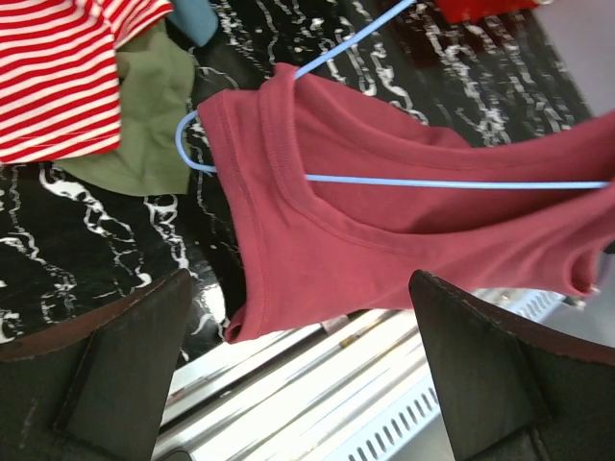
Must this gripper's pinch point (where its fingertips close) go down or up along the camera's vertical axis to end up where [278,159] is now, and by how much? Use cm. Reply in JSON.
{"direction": "up", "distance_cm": 6.4}

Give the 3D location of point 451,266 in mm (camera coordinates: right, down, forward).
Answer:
(113, 26, 297)

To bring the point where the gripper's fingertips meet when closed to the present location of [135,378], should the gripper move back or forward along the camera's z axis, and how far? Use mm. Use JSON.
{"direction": "back", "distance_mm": 49}

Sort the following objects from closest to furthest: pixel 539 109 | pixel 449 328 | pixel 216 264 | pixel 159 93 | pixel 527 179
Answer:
pixel 449 328, pixel 527 179, pixel 159 93, pixel 216 264, pixel 539 109

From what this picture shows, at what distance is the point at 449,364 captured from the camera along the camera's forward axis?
0.113 meters

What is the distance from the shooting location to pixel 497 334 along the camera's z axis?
86 millimetres

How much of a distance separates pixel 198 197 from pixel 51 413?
29.3cm

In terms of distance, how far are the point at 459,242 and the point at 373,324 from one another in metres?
0.144

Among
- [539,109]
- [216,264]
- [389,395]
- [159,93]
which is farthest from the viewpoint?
[539,109]

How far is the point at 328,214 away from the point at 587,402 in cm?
20.8

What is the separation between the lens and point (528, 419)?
0.073 meters

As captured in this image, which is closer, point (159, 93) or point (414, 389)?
point (159, 93)

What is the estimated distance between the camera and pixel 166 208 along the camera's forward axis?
0.335 metres

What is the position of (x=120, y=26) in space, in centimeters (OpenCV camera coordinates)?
(-14.8, -16.3, 29.0)

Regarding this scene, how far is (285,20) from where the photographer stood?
44.2 cm

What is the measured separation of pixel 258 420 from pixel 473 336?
27.1 cm

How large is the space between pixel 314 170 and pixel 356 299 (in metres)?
0.112

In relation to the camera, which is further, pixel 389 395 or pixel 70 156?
pixel 389 395

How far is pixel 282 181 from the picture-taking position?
235mm

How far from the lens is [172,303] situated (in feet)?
0.418

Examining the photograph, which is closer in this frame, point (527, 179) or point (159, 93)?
point (527, 179)

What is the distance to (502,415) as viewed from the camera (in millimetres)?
83

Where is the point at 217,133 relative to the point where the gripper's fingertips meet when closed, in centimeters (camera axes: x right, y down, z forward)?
(-5.4, -8.1, 7.9)

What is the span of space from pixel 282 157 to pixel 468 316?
6.02 inches

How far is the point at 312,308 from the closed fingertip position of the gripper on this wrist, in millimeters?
155

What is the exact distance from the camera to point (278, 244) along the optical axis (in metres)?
0.267

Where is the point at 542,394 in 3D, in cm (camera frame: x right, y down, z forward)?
(4.3, 3.0, 6.9)
